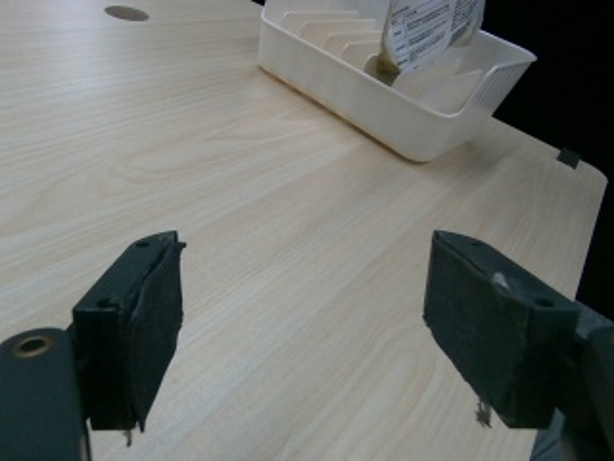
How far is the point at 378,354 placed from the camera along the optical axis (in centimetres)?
20.6

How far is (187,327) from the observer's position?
18.4 centimetres

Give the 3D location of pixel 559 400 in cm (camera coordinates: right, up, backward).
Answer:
(4.1, -2.8, -7.1)

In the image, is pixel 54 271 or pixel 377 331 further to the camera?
pixel 377 331

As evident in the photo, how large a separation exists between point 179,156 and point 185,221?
0.220ft

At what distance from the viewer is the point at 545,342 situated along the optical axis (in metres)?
0.07

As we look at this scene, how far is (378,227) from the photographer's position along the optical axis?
0.939 feet

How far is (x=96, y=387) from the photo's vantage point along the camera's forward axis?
6.6 centimetres

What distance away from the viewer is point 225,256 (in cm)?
22.4

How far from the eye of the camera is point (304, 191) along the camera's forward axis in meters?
0.29

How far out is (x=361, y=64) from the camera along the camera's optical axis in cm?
38.0

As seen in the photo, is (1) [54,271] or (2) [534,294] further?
(1) [54,271]

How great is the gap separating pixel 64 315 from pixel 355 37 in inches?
13.81

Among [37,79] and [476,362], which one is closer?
[476,362]

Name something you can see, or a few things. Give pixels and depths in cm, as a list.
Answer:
- pouch (426, 29): 35.3 cm
- tray (363, 95): 36.0 cm

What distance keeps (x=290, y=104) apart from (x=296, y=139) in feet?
0.22

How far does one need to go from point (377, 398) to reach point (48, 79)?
325mm

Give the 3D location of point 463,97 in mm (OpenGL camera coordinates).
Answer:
(128, 110, -354)
